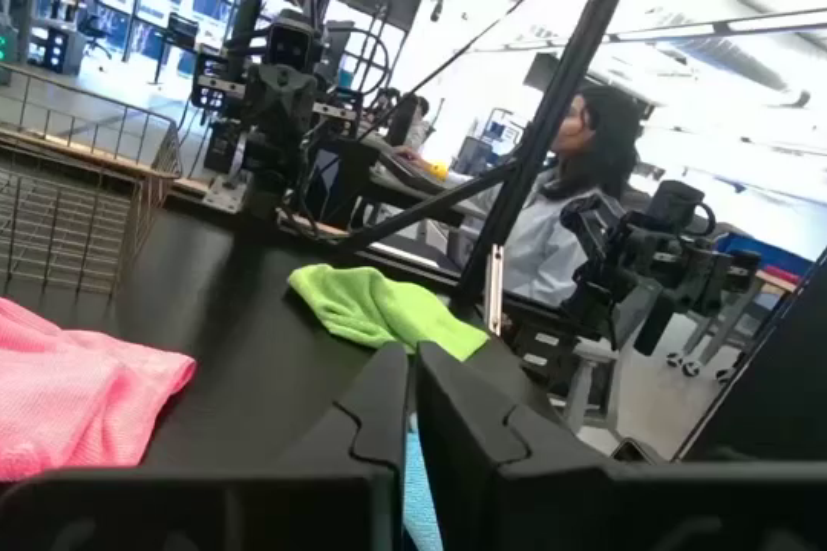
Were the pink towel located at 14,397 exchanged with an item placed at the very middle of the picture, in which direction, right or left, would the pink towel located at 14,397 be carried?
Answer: Right
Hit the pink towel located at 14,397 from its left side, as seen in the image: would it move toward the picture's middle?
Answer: Yes
